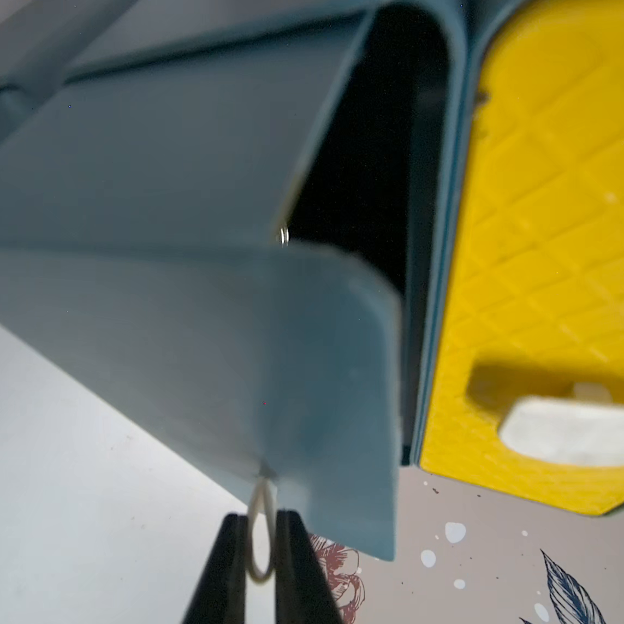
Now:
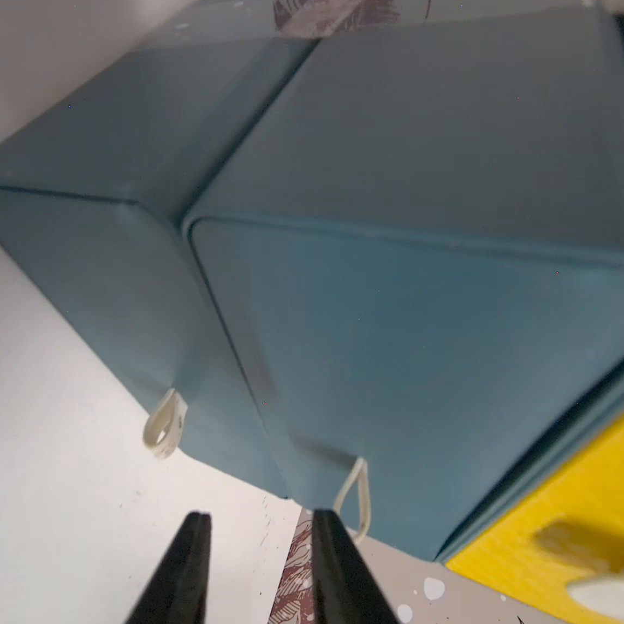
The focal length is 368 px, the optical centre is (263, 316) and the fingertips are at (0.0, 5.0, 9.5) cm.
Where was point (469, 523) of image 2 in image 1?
[413, 399]
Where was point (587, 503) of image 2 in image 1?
[486, 330]
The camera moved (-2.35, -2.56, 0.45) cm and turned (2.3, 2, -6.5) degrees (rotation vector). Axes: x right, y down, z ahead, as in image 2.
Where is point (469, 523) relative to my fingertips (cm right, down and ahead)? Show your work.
Match in image 1: (413, 399)
Lens distortion: small
With the camera's turn undone = (413, 399) rotated by (-2.3, -2, 6.5) degrees = (389, 429)
Shift in y = 429 - 523 = -94 px
Pixels from centre = 429 - 316 = 113 px
Depth = (focal length * move down - pixels from centre * move ahead) / shift = (368 * (-2.56) - 113 * 0.45) / (-94) = (-942.08 - 50.85) / (-94) = -992.93 / (-94) = 10.6 cm
Right of the camera ~ 6.0 cm
Down from the camera ~ 5.6 cm
From the fingertips = (right, down, depth) - fingertips = (6.0, 5.6, 10.6) - (0.0, 5.0, 9.5) = (6.0, 0.6, 1.1) cm
Is that point where the fingertips would close? no
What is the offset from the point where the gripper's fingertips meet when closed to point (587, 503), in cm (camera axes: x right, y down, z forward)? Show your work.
Match in image 1: (486, 330)
Lens distortion: small
With the camera's turn undone = (486, 330) rotated by (-2.3, -2, 6.5) degrees = (466, 368)
Shift in y = 368 - 503 = -135 px
Pixels from centre = 368 - 316 = 52 px
Depth = (focal length * move down - pixels from centre * move ahead) / shift = (368 * (-2.56) - 52 * 0.45) / (-135) = (-942.08 - 23.4) / (-135) = -965.48 / (-135) = 7.2 cm
Right of the camera ~ 6.3 cm
Down from the camera ~ 3.4 cm
From the fingertips = (right, down, depth) - fingertips = (6.3, 3.4, 7.2) - (0.0, 5.0, 9.5) = (6.3, -1.6, -2.3) cm
Is that point where the fingertips would close? no
